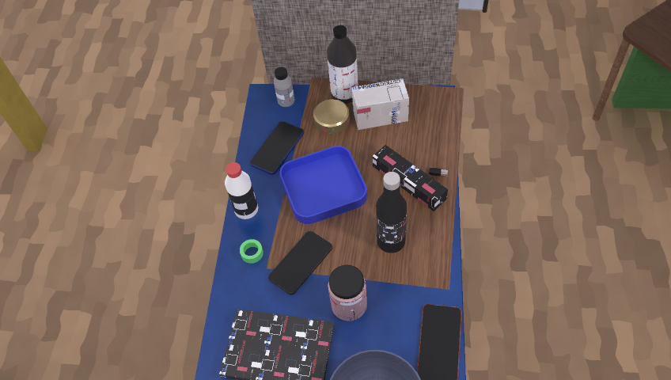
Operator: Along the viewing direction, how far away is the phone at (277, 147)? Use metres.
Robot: About 1.58 m.
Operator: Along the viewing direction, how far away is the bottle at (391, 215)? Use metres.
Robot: About 1.30 m.
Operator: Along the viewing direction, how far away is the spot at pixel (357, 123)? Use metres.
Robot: About 1.59 m.
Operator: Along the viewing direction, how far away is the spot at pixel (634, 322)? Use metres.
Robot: About 2.22 m.
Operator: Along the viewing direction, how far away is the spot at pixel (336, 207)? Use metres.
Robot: About 1.46 m.
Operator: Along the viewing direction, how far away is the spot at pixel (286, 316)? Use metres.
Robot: About 1.34 m.
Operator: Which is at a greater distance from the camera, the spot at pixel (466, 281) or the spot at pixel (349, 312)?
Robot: The spot at pixel (466, 281).
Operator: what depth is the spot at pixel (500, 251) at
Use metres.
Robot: About 2.40 m.
